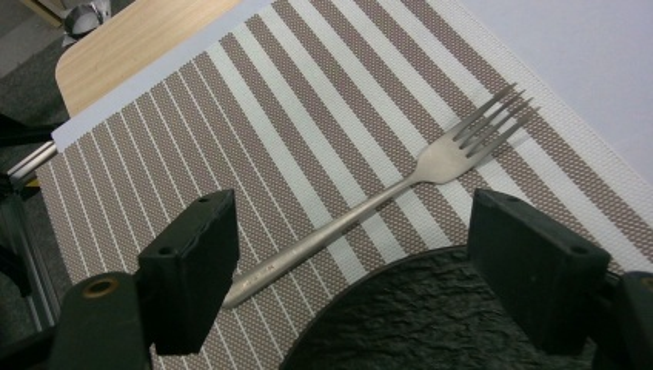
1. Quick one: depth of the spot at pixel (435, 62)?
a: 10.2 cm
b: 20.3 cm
b
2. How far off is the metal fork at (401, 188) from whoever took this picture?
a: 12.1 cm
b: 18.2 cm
b
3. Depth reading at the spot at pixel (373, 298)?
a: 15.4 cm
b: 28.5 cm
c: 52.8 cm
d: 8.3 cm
a
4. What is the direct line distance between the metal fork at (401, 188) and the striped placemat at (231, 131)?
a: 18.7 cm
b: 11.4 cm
b
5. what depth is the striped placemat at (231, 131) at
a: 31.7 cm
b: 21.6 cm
b
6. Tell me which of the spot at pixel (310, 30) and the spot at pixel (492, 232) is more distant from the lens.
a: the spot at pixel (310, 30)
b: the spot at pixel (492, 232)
a
